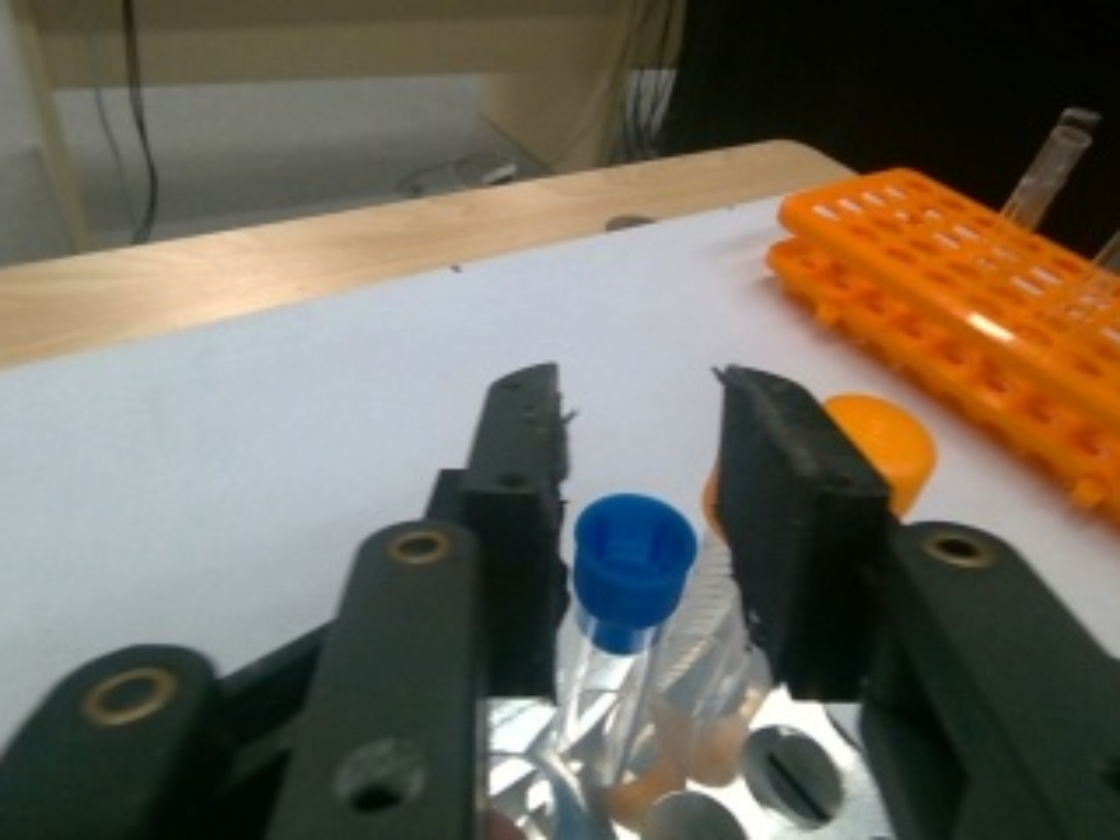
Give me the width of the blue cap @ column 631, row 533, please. 12 millimetres
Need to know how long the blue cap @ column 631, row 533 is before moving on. 18 millimetres
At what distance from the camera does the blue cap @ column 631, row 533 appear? 89 millimetres
